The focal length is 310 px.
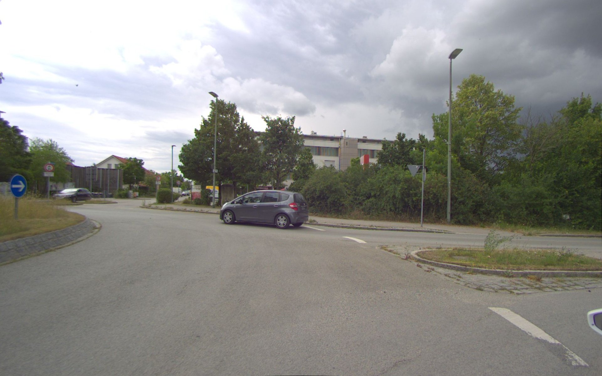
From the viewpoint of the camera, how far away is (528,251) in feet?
22.1

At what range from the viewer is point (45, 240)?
6.25m

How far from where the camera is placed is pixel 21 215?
7582 millimetres

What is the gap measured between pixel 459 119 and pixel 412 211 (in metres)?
5.61

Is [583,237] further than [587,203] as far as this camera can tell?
No

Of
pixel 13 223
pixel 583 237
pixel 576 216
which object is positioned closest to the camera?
pixel 13 223

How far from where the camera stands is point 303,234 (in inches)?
354

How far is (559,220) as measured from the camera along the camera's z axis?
15162mm

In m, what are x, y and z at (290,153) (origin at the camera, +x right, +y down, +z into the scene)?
(-1.02, -2.74, 23.77)

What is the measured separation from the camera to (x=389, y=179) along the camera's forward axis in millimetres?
16452

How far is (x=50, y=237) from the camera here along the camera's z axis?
21.7 feet

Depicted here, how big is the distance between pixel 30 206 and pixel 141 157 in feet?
191

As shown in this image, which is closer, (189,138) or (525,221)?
(525,221)

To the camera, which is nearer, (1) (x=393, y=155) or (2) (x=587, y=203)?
(2) (x=587, y=203)

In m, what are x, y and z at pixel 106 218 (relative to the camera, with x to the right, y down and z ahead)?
(-6.71, 0.94, 10.54)

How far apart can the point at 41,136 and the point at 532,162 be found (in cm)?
7459

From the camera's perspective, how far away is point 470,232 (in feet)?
37.7

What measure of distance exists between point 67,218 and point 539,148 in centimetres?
2035

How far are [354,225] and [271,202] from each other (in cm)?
351

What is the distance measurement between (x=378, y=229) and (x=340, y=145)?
6094 centimetres

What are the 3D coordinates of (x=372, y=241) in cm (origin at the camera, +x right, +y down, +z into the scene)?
(191, 135, 847)

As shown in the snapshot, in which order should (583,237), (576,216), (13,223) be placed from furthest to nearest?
(576,216), (583,237), (13,223)

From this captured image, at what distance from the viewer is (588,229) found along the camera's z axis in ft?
44.2
